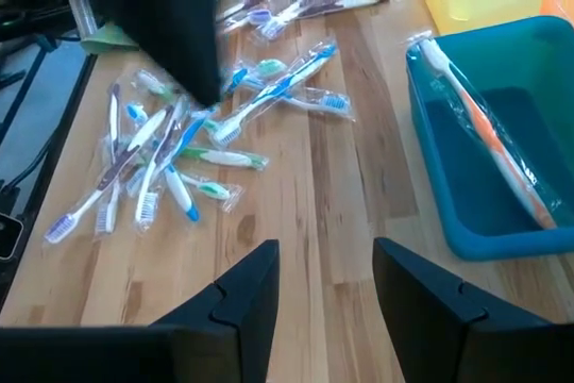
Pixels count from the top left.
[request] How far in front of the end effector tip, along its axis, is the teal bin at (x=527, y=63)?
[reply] Roughly 0.230 meters.
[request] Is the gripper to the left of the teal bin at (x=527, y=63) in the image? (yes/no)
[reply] Yes.
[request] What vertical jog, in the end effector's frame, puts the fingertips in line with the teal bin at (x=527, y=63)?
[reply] 0.055 meters up.
